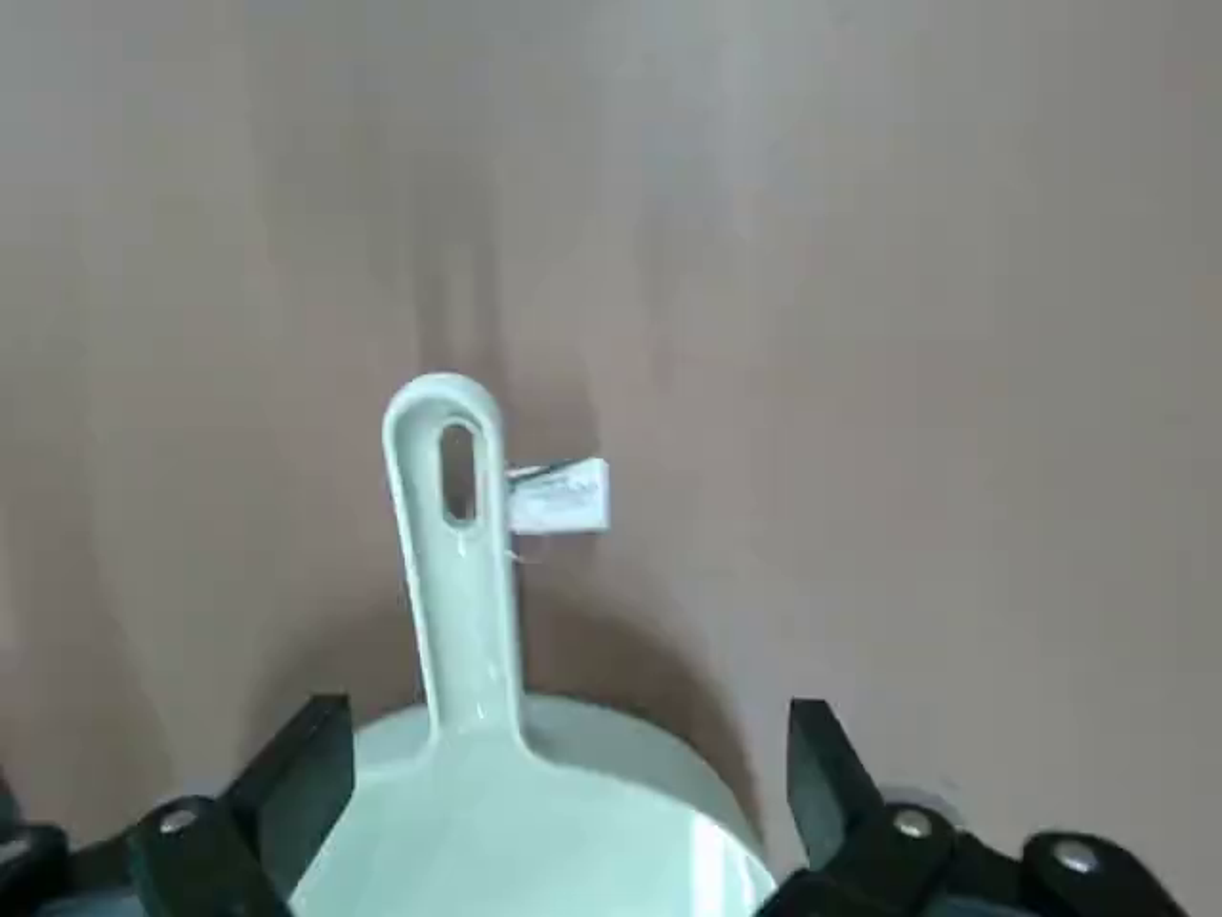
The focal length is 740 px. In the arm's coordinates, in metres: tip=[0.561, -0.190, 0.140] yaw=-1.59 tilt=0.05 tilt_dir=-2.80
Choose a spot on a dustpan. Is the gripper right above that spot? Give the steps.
Dustpan: at (503, 801)
Going straight down, the gripper lands at: (592, 534)
Offset right in the picture: about -0.037 m
Offset up in the picture: about -0.103 m
Picture right, in the arm's axes = (cos(yaw), sin(yaw)) = (cos(-1.59), sin(-1.59)) = (-0.019, -1.000)
Picture up, in the arm's axes = (-sin(yaw), cos(yaw)) = (1.000, -0.019)
Move = offset right * picture right + offset up * picture up = -0.037 * (-0.019, -1.000) + (-0.103) * (1.000, -0.019) = (-0.102, 0.039) m
Goal = tip + move = (0.561, -0.190) + (-0.102, 0.039) = (0.459, -0.151) m
Distance to move = sqrt((-0.102)^2 + 0.039^2) = 0.109 m
Lined up (within 0.02 m)? 0.109 >= 0.02, so no
